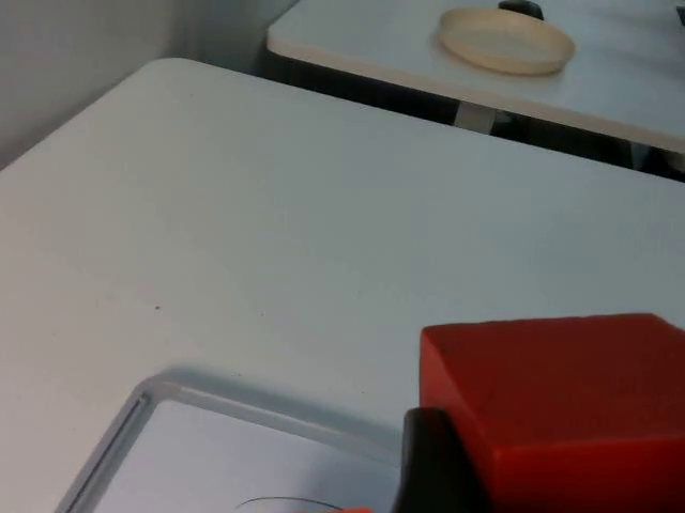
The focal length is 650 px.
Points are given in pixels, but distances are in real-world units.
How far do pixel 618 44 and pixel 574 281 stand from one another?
0.777 meters

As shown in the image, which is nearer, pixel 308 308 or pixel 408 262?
pixel 308 308

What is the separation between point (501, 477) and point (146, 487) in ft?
0.995

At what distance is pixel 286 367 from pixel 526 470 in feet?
1.150

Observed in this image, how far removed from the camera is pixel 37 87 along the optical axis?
59.6cm

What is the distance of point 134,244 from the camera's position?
0.517 metres

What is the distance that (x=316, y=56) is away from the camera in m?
0.991

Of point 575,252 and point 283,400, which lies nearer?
point 283,400

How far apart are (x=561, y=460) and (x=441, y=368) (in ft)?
0.099

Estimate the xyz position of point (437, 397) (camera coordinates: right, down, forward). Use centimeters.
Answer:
(1.7, 2.4, 12.1)

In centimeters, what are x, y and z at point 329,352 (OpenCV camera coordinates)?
(-1.2, 5.8, 44.8)

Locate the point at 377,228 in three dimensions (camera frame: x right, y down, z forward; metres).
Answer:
(0.027, -0.035, 0.567)

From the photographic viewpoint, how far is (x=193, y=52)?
829 mm

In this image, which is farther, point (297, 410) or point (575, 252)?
point (575, 252)

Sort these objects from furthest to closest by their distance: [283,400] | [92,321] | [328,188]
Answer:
[328,188] > [92,321] > [283,400]

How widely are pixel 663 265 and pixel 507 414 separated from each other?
0.531m

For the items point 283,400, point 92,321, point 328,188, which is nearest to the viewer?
point 283,400

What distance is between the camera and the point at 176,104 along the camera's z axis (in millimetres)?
705

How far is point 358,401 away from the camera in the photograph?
0.418 m

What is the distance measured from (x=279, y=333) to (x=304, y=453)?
3.99 inches

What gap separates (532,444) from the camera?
0.091 metres

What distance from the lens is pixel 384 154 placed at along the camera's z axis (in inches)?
26.24

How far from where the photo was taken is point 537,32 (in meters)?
1.108
